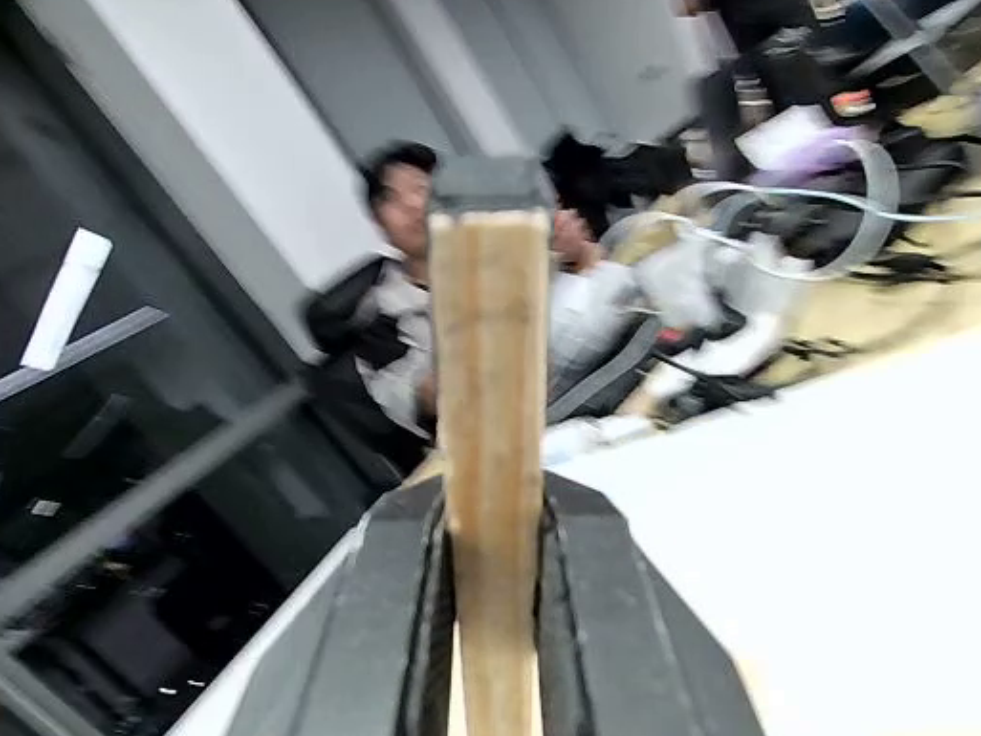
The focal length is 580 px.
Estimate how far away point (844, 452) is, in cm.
32.4
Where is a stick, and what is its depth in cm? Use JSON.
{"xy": [490, 253], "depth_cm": 6.7}
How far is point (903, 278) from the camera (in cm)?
46.6
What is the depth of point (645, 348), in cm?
63.5
